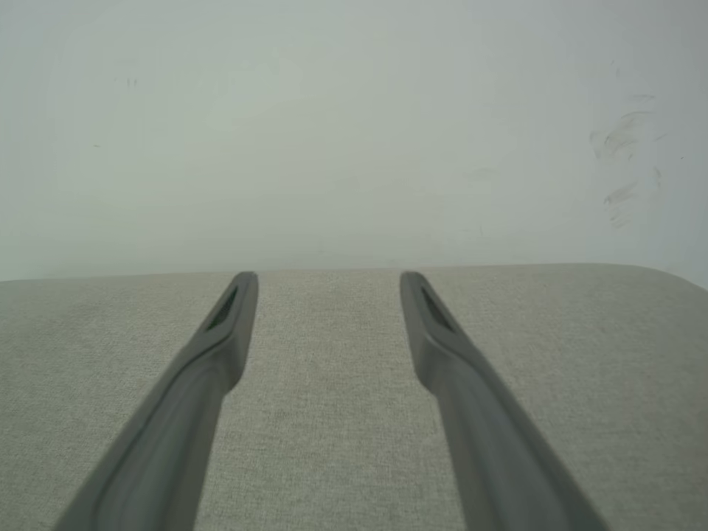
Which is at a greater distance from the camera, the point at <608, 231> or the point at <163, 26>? The point at <608, 231>
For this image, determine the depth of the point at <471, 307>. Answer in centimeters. Approximately 36.5 cm
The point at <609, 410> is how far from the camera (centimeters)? Approximately 25.0 cm
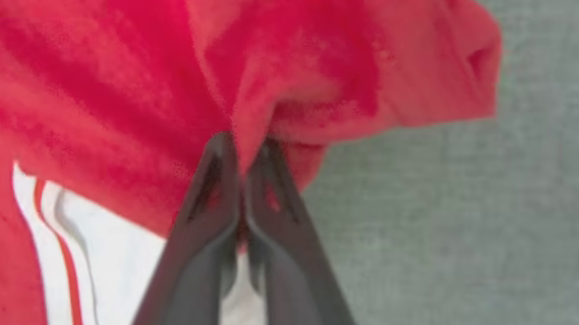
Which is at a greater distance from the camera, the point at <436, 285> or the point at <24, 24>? The point at <436, 285>
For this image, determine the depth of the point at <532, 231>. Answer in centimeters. Approximately 15.4 cm
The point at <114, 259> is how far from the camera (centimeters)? Approximately 15.4 cm
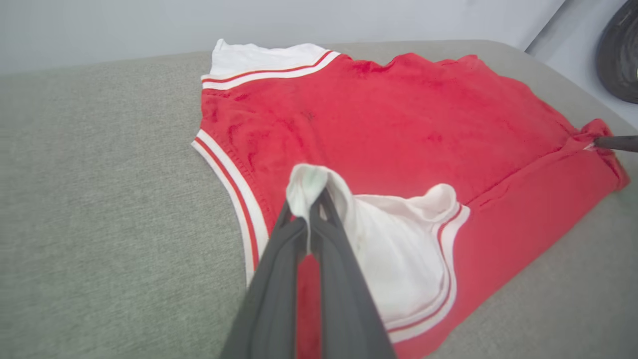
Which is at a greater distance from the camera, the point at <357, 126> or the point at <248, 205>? The point at <357, 126>
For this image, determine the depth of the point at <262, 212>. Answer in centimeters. Approximately 16.3 cm
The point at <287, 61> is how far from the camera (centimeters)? Approximately 28.1 cm
